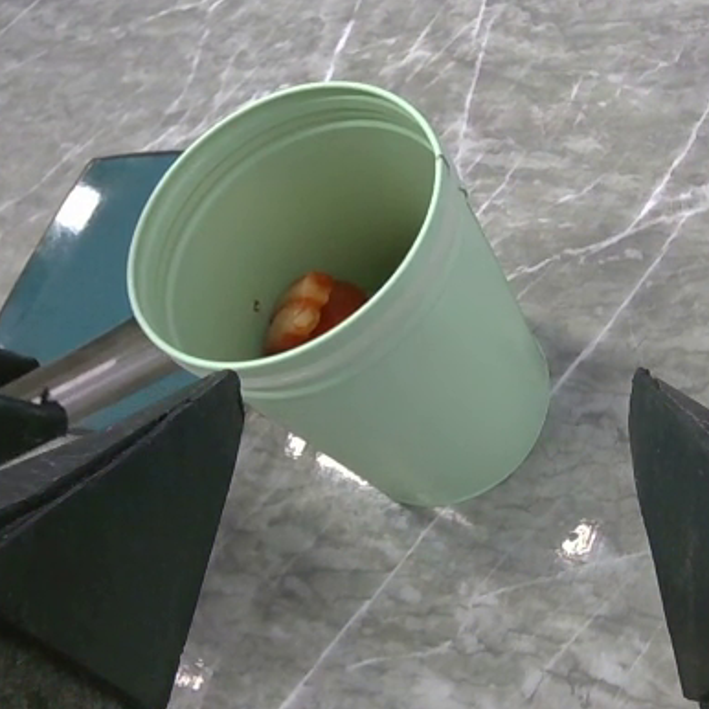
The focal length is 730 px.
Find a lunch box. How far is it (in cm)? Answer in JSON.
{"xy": [406, 360], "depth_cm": 21.8}
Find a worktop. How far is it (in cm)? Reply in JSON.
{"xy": [680, 85], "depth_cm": 39.0}
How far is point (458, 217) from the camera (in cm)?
21.3
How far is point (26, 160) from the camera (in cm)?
55.1
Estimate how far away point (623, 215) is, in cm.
36.3
